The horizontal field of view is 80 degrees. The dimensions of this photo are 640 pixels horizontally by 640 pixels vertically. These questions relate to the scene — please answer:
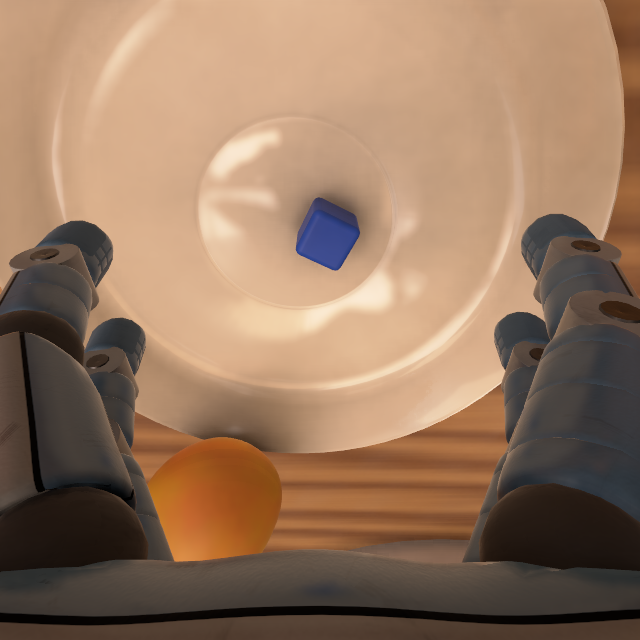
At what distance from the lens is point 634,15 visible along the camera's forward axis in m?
0.190

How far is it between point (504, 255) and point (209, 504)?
0.231 m

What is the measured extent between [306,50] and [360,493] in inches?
16.07

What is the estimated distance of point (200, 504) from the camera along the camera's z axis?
0.219m

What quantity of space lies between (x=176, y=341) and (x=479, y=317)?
8.46 inches

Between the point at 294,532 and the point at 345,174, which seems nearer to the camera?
the point at 345,174

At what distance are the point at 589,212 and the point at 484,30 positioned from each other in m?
0.100

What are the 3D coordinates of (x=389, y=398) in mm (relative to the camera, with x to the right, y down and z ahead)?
(53, 60, 290)

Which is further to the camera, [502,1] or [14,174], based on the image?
[14,174]

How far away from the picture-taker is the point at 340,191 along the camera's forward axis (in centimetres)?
23.2

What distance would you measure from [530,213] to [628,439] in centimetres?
20.2

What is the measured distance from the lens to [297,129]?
0.213 metres

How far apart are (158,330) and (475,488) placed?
36.9cm

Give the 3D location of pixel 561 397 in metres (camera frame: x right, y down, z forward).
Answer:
(0.036, 0.012, 0.057)

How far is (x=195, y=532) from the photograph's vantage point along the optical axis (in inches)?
8.43

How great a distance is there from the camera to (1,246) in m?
0.202

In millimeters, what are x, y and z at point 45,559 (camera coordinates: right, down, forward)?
(-28, 24, 38)

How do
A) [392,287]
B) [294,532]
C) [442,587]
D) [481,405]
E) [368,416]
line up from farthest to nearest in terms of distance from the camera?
[294,532]
[481,405]
[368,416]
[392,287]
[442,587]

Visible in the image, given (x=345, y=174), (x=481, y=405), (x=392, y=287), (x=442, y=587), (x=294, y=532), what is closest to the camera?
(x=442, y=587)

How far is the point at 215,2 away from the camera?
17.3 cm

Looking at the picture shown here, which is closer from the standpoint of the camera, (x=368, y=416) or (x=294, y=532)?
(x=368, y=416)

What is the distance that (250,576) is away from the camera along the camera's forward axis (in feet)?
0.113

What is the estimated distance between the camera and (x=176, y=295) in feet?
0.867
